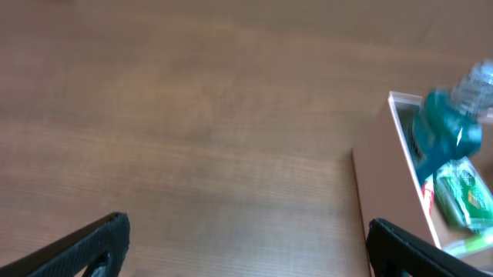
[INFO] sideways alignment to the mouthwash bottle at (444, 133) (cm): right by 17
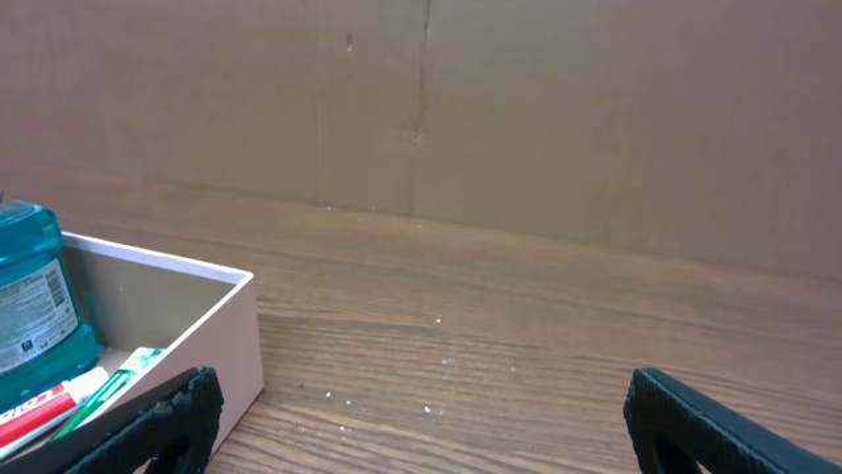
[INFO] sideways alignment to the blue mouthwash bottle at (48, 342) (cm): left by 25
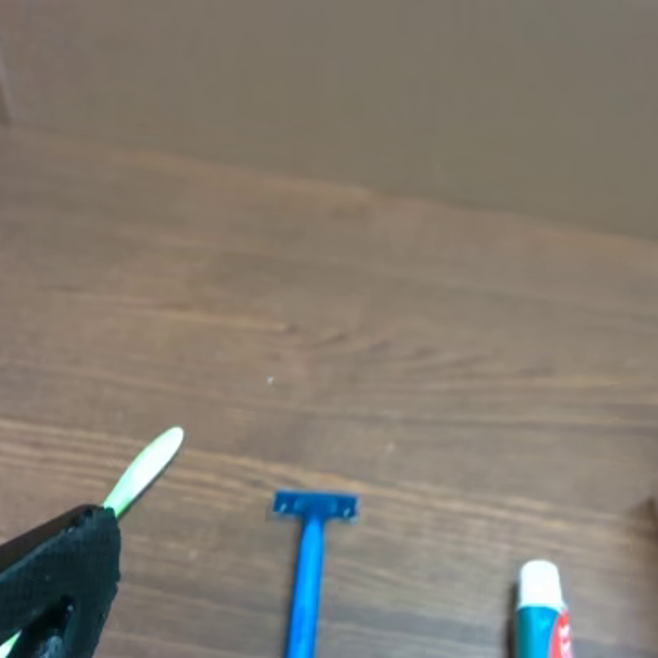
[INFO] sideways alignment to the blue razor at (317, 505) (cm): left by 4
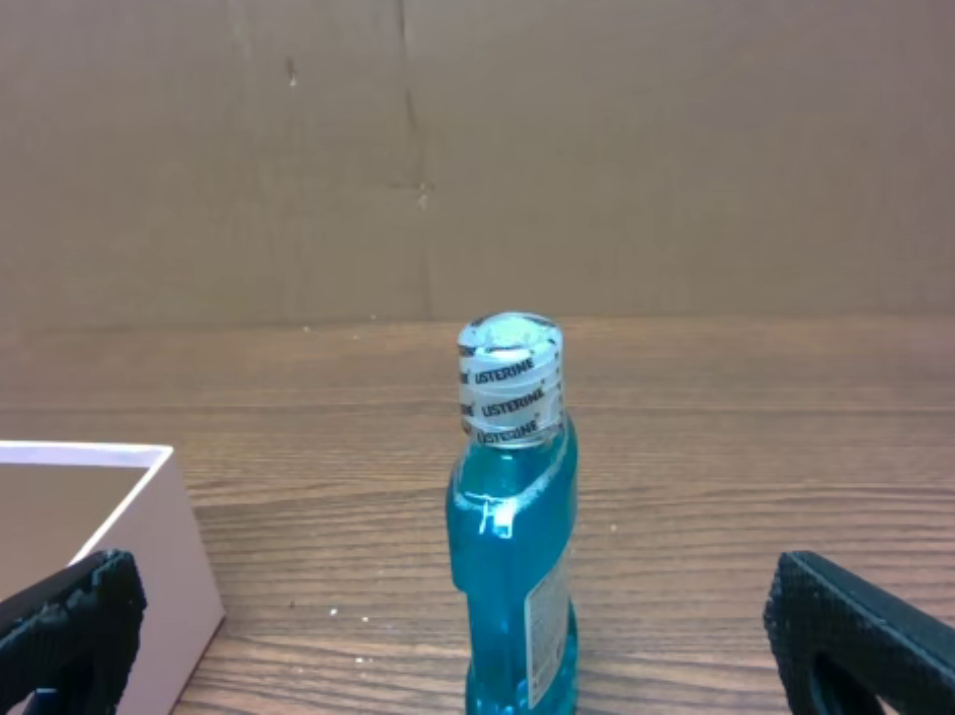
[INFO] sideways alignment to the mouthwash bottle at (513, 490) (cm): right by 2
